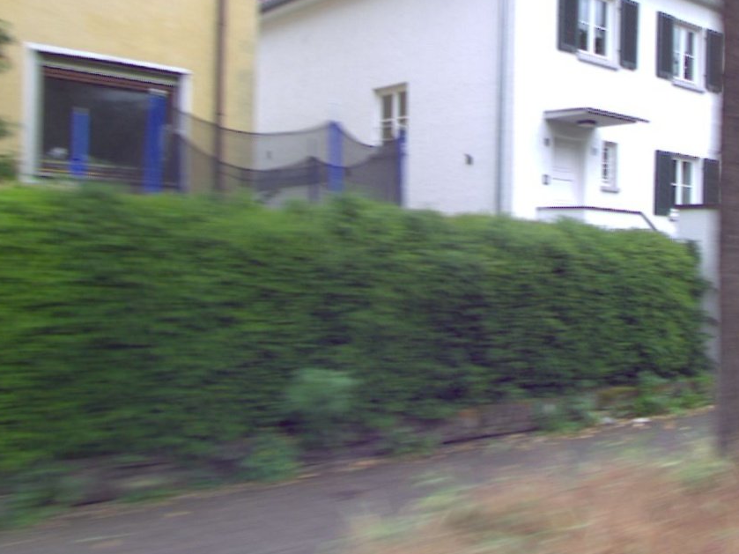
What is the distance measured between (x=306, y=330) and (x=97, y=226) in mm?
1453

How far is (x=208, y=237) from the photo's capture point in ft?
17.8

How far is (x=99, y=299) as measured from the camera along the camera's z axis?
497 centimetres

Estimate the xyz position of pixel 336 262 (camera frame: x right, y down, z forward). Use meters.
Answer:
(-0.21, -0.09, 5.81)

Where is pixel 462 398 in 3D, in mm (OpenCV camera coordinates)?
(738, 909, 6770)

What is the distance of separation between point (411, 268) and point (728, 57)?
112 inches

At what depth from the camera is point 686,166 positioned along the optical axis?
19184 millimetres

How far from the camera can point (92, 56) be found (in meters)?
11.2

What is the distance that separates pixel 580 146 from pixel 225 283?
1238 centimetres

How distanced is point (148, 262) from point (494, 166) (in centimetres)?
1123

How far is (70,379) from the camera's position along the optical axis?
16.1 feet

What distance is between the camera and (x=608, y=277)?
753 cm

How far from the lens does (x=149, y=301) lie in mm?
5128

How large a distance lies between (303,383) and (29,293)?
5.40 feet

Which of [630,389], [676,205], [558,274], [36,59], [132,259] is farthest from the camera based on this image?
[676,205]

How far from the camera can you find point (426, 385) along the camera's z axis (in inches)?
252

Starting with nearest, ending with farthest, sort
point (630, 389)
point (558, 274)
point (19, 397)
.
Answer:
point (19, 397) < point (558, 274) < point (630, 389)

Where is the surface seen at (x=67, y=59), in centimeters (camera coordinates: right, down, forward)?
(-369, -258, 1110)

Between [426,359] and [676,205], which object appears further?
[676,205]

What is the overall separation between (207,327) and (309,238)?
941mm

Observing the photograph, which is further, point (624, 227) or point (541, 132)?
point (541, 132)

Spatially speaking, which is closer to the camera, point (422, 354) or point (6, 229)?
point (6, 229)

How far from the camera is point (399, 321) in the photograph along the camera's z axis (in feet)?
20.0
